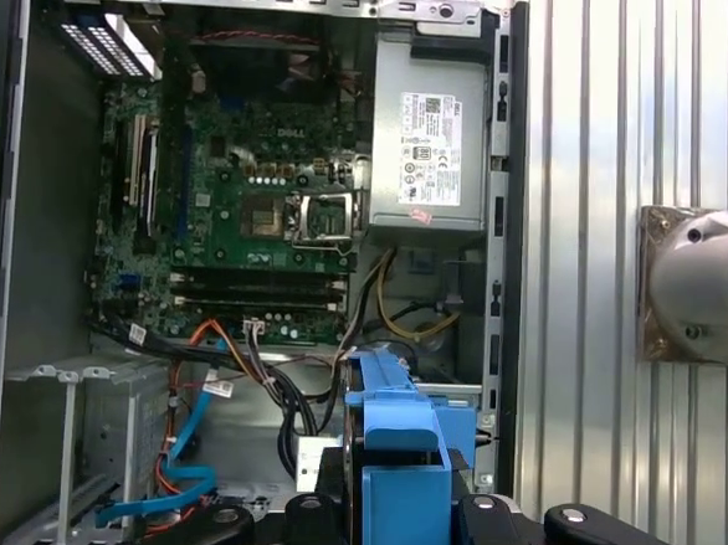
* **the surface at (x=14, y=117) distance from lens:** 316 millimetres
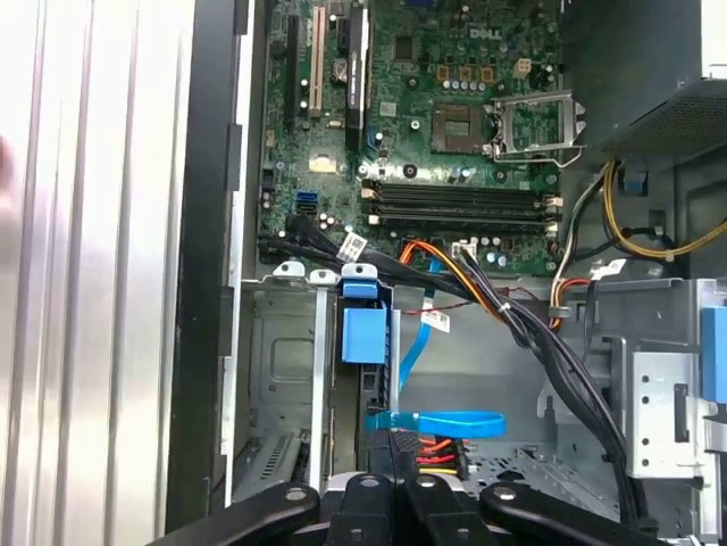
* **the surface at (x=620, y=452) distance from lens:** 243 millimetres
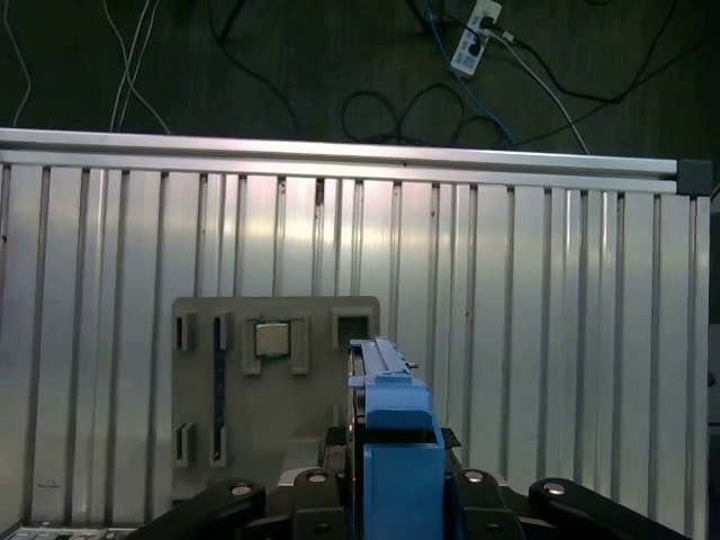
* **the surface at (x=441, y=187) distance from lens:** 465 millimetres
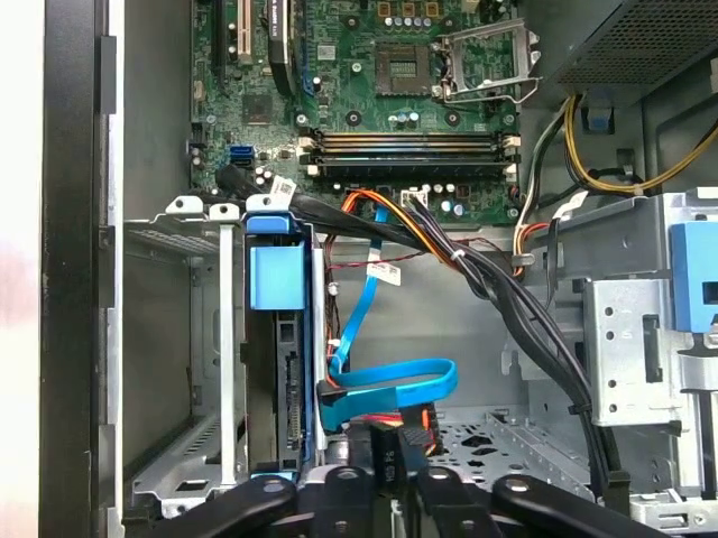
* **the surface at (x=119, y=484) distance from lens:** 167 millimetres
